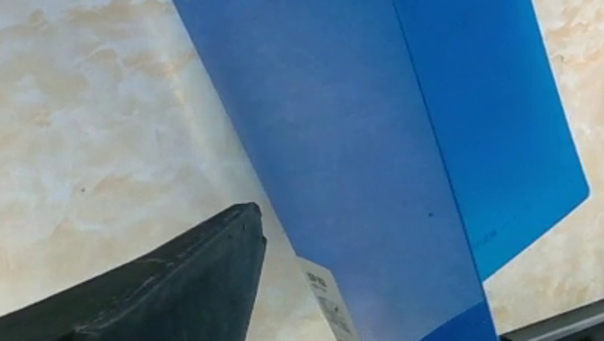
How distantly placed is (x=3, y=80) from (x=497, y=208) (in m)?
0.360

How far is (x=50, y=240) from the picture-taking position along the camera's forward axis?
15.11 inches

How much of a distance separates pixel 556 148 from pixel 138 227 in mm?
347

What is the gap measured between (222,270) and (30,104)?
26.7cm

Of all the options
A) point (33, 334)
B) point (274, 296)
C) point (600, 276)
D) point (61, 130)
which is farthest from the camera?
point (600, 276)

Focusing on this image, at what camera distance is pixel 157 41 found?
380mm

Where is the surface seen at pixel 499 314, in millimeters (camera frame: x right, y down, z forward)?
(175, 128, 563)

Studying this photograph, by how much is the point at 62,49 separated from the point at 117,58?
0.026m

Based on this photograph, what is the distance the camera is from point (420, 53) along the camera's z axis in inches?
18.03

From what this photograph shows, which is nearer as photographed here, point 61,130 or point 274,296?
point 61,130

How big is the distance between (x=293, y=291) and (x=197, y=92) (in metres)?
0.154

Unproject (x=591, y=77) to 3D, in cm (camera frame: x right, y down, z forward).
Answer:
(25.8, -8.3, 54.6)

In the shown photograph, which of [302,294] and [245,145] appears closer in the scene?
[245,145]

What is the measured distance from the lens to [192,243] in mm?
123

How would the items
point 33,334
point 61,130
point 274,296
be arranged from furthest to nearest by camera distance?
point 274,296
point 61,130
point 33,334

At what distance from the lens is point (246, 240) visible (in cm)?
14.6

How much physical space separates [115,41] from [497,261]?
35.0 centimetres

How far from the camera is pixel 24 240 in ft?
1.241

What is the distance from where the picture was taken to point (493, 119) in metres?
0.504

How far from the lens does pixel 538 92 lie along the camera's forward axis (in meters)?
0.519

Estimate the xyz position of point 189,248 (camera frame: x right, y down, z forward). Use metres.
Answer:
(-0.019, 0.013, 0.121)

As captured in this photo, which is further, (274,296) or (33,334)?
(274,296)

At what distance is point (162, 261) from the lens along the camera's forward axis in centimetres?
11.6
